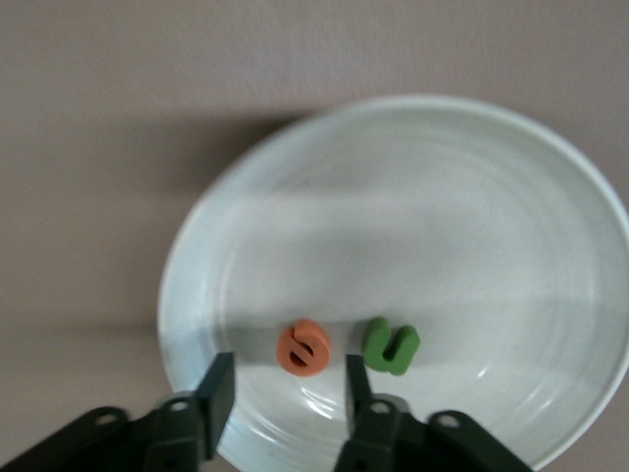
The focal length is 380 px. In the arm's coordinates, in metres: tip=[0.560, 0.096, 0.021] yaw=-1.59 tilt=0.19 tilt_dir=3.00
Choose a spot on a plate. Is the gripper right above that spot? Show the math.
Plate: at (439, 215)
Spot straight below the gripper: (293, 360)
Error right in the picture ≈ 0.063 m
Error up in the picture ≈ 0.066 m
Picture right, in the arm's axes = (cos(yaw), sin(yaw)) = (cos(-1.59), sin(-1.59)) = (-0.019, -1.000)
Picture up, in the arm's axes = (-sin(yaw), cos(yaw)) = (1.000, -0.019)
Move = error right × picture right + error up × picture up = 0.063 × (-0.019, -1.000) + 0.066 × (1.000, -0.019) = (0.065, -0.064) m
Target = tip + move = (0.560, 0.096) + (0.065, -0.064) = (0.625, 0.032) m
Distance to move = √(0.065² + (-0.064)²) = 0.091 m
Lined up (within 0.02 m)? 0.091 ≥ 0.02, so no
